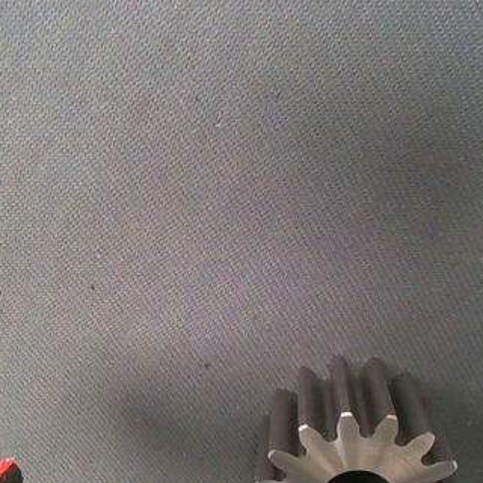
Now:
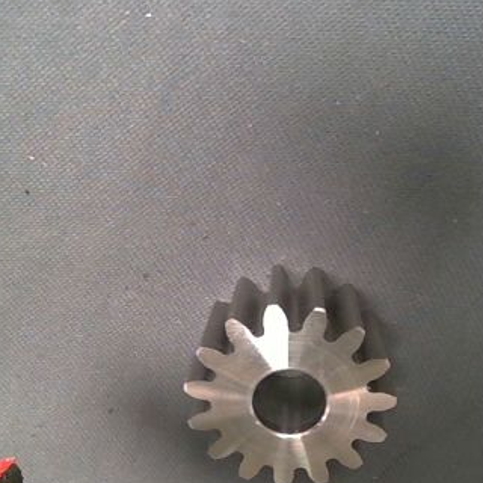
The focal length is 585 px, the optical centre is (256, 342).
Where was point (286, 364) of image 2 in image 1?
[356, 466]
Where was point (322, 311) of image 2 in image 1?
[393, 418]
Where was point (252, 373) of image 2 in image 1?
[322, 474]
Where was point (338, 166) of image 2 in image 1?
[401, 265]
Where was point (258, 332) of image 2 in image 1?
[330, 436]
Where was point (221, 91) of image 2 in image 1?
[288, 194]
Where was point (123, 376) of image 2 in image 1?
[180, 457]
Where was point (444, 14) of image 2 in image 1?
out of view
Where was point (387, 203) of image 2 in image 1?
[448, 298]
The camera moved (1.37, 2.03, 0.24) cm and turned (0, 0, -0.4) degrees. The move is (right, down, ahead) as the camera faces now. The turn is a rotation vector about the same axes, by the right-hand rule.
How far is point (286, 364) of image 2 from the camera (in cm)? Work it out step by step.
Match in image 1: (356, 466)
Lens distortion: small
Corrected for the turn = (356, 466) rotated by (0, 0, 0.4) degrees = (355, 467)
Shift in y = 467 - 364 = 103 px
Pixels from centre = 467 - 342 = 125 px
Depth = (focal length × move down - pixels from centre × move ahead) / shift = (585 × 2.03 - 125 × 0.24) / 103 = (1187.55 - 30) / 103 = 1157.55 / 103 = 11.2 cm
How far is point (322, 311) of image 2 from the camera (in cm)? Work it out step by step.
Match in image 1: (393, 418)
Lens distortion: small
Corrected for the turn = (393, 418) rotated by (0, 0, 0.4) degrees = (392, 419)
Shift in y = 419 - 311 = 108 px
Pixels from centre = 419 - 342 = 77 px
Depth = (focal length × move down - pixels from centre × move ahead) / shift = (585 × 2.03 - 77 × 0.24) / 108 = (1187.55 - 18.48) / 108 = 1169.07 / 108 = 10.8 cm
